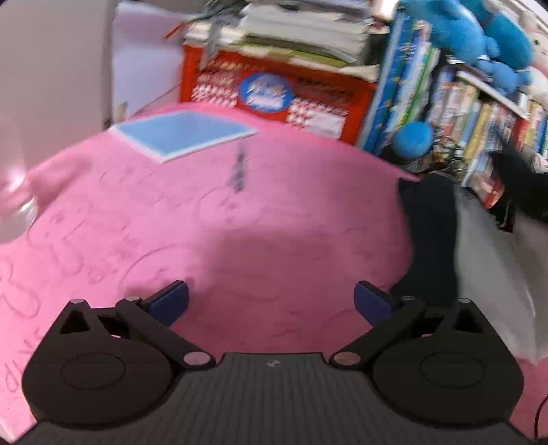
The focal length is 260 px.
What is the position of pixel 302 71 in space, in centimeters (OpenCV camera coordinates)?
(5.0, -25.4, 37.7)

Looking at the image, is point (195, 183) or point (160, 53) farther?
point (160, 53)

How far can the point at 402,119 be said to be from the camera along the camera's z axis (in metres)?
0.393

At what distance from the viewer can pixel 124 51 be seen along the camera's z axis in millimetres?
277

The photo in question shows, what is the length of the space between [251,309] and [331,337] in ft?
0.171

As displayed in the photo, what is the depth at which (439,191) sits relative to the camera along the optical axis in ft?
0.866

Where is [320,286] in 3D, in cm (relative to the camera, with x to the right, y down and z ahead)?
(3.3, 4.5, 17.4)

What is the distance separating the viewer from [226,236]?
0.637 feet

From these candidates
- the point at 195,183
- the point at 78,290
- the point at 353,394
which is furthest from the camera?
the point at 195,183

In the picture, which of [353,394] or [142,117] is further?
[142,117]

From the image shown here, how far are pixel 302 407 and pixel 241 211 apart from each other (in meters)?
0.190

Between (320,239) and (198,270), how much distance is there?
105 mm

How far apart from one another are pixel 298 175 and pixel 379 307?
218mm

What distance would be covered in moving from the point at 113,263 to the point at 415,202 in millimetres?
299

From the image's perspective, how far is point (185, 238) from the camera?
0.183 meters

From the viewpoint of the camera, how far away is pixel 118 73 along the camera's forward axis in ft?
0.952

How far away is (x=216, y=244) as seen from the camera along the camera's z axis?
186mm

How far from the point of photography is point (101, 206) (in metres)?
0.188

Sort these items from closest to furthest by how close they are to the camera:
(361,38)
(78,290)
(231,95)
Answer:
(78,290), (361,38), (231,95)

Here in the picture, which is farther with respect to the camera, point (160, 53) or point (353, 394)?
point (160, 53)

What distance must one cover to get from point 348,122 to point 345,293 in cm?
33.4

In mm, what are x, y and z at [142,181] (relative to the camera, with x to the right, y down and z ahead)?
(-130, -40, 229)

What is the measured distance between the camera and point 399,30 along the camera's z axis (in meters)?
0.300
